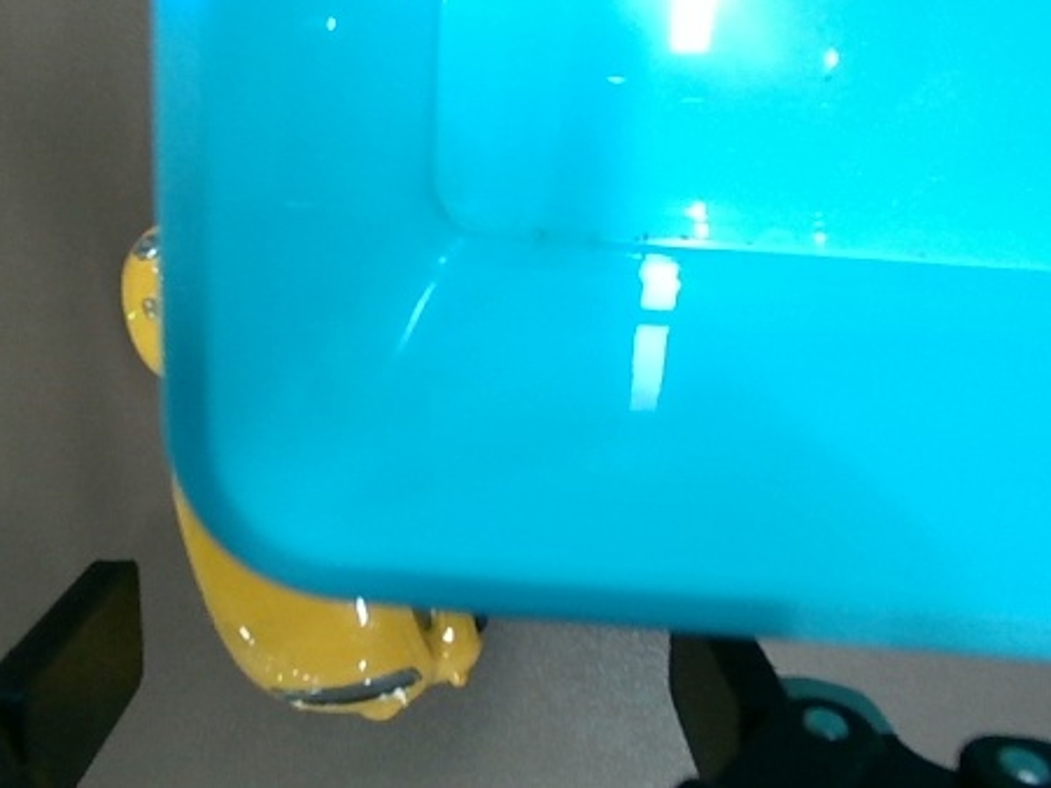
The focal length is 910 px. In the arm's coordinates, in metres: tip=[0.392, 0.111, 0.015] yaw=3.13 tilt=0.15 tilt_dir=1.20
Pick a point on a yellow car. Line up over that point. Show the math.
Yellow car: at (325, 653)
Spot straight below the gripper: (407, 619)
Gap right in the picture ≈ -0.014 m
Gap up in the picture ≈ -0.002 m
Picture right, in the arm's axes = (cos(yaw), sin(yaw)) = (cos(3.13), sin(3.13)) = (-1.000, 0.012)
Picture up, in the arm's axes = (-sin(yaw), cos(yaw)) = (-0.012, -1.000)
Move = gap right * picture right + gap up * picture up = -0.014 * (-1.000, 0.012) + (-0.002) * (-0.012, -1.000) = (0.014, 0.002) m
Goal = tip + move = (0.392, 0.111) + (0.014, 0.002) = (0.406, 0.113) m
Length of the move = sqrt(0.014^2 + 0.002^2) = 0.014 m
Already lined up (within 0.02 m)? 0.014 < 0.02, so yes
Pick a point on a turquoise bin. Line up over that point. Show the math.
Turquoise bin: at (681, 99)
Spot straight below the gripper: (407, 619)
Gap right in the picture ≈ 0.050 m
Gap up in the picture ≈ 0.092 m
Picture right, in the arm's axes = (cos(yaw), sin(yaw)) = (cos(3.13), sin(3.13)) = (-1.000, 0.012)
Picture up, in the arm's axes = (-sin(yaw), cos(yaw)) = (-0.012, -1.000)
Move = gap right * picture right + gap up * picture up = 0.050 * (-1.000, 0.012) + 0.092 * (-0.012, -1.000) = (-0.051, -0.091) m
Goal = tip + move = (0.392, 0.111) + (-0.051, -0.091) = (0.341, 0.020) m
Length of the move = sqrt((-0.051)^2 + (-0.091)^2) = 0.104 m
Already lined up (within 0.02 m)? 0.104 >= 0.02, so no
